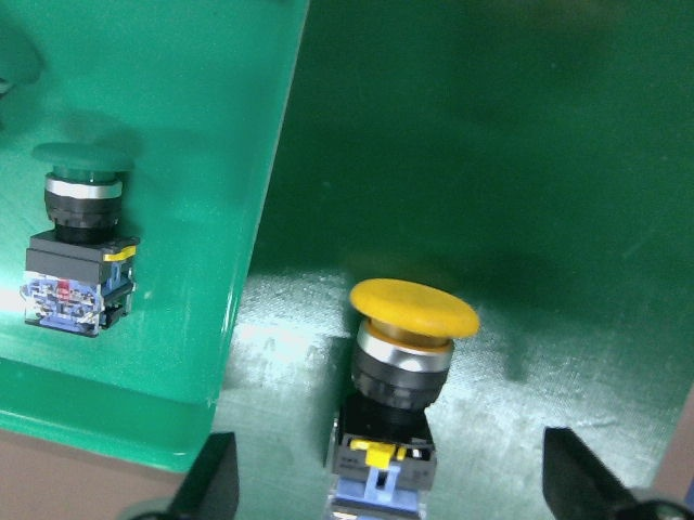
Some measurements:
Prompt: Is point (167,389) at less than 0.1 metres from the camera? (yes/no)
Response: no

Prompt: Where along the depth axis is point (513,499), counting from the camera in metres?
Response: 0.173 metres

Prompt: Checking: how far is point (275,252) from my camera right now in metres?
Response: 0.163 metres

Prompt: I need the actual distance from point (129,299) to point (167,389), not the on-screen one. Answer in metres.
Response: 0.049 metres

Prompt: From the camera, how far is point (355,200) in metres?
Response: 0.158 metres

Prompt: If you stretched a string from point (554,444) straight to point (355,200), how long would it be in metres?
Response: 0.090 metres

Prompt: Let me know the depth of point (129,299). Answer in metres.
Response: 0.241 metres

